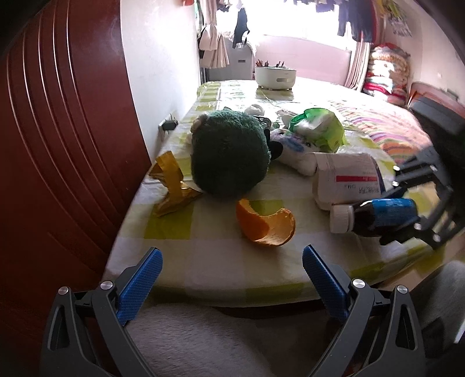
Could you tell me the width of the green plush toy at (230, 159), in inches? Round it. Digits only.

3

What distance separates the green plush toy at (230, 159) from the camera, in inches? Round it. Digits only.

7

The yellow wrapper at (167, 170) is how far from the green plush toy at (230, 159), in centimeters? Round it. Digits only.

7

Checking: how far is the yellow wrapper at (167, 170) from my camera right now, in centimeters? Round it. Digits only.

18

